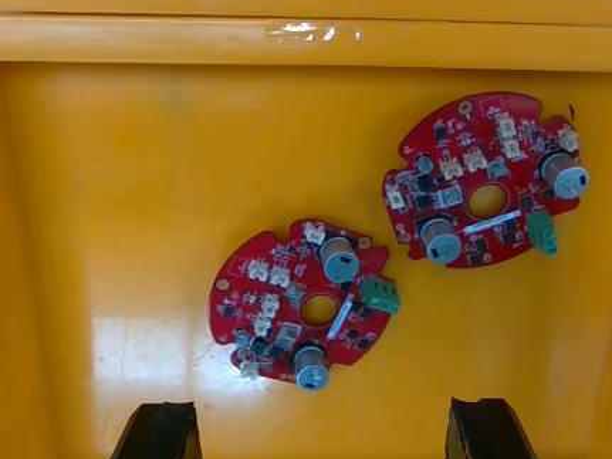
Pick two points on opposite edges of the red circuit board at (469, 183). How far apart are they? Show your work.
Physical size ≈ 8.9 cm
Endpoints: (388, 211), (576, 148)
Size in pixels = √((576 − 388)² + (211 − 148)²) = 198 px
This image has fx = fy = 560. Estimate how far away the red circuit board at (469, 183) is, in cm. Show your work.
Depth = focal length × physical size / size in pixels = 560 × 8.9 / 198 = 25.2 cm
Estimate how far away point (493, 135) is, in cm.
24.5
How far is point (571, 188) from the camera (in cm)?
24.2
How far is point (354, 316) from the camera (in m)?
0.280
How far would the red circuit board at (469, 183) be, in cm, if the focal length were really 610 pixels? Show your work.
Depth = focal length × physical size / size in pixels = 610 × 8.9 / 198 = 27.4 cm
